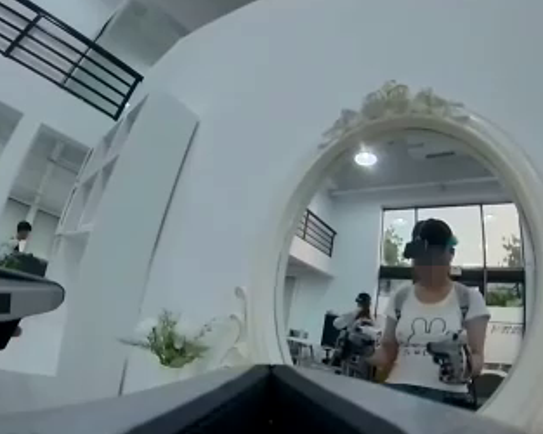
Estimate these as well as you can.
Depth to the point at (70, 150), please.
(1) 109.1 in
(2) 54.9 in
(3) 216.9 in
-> 1
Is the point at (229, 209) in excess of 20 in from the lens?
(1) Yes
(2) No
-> 1
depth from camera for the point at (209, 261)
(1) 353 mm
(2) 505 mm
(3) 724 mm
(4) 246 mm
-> 3
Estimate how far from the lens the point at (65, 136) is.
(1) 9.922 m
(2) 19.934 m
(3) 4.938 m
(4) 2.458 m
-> 4
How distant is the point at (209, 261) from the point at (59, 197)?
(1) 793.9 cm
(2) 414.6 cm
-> 2
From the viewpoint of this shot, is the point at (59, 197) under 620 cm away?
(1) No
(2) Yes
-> 2
